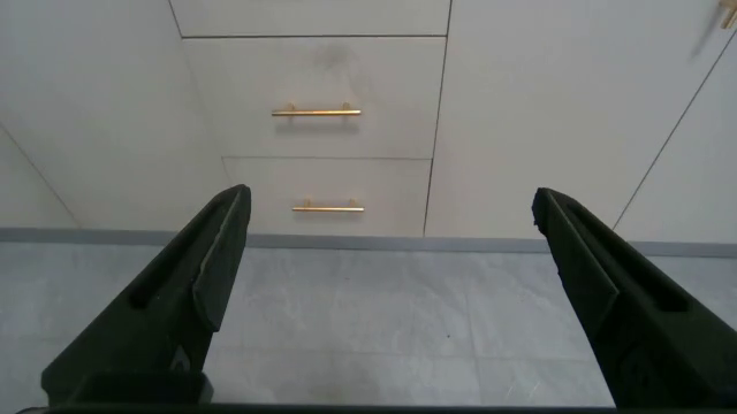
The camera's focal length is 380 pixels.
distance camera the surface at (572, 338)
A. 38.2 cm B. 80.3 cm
B. 80.3 cm
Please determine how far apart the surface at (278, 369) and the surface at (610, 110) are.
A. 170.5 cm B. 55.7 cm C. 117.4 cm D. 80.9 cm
D. 80.9 cm
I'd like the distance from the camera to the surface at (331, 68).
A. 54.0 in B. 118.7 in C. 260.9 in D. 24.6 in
D. 24.6 in
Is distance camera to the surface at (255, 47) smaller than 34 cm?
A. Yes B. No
B. No
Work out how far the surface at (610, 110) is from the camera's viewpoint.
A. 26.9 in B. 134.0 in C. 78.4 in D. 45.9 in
A. 26.9 in
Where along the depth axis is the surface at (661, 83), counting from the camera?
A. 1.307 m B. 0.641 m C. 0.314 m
B. 0.641 m
